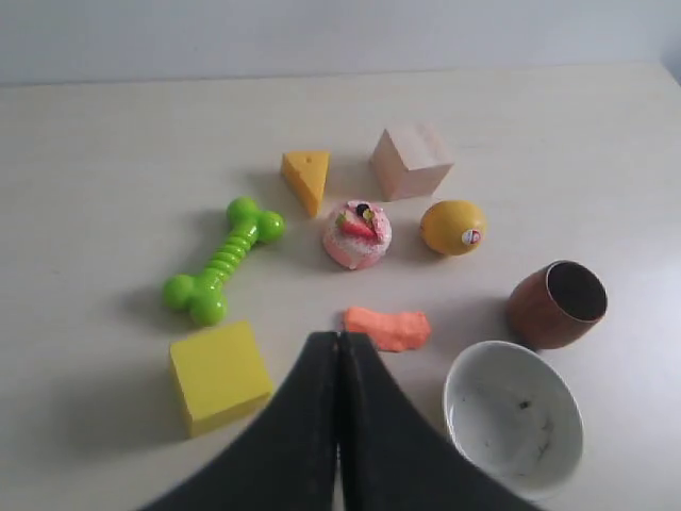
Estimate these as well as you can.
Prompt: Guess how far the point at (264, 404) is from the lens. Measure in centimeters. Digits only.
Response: 42.0

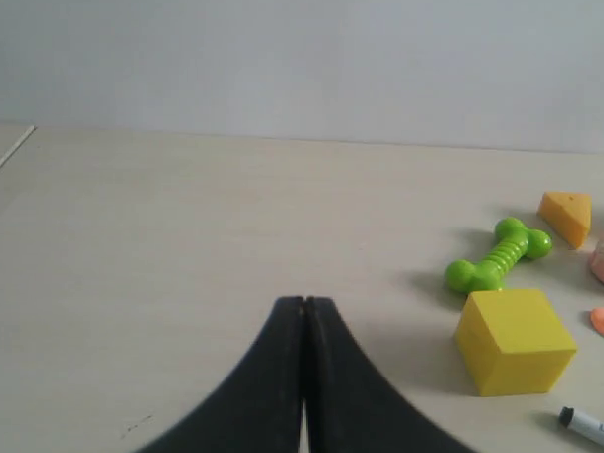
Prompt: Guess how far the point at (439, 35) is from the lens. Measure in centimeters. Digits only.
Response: 60.3

